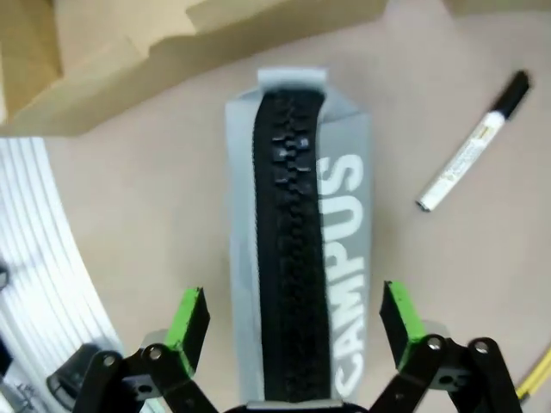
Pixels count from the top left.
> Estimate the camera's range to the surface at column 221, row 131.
0.196 metres, roughly.
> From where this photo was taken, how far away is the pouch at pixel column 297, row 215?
0.115 metres, roughly.
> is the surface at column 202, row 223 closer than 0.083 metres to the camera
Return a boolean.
False
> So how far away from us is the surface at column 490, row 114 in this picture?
It's about 0.172 metres away.
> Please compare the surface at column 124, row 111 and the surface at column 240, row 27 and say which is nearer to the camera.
The surface at column 240, row 27, I think.
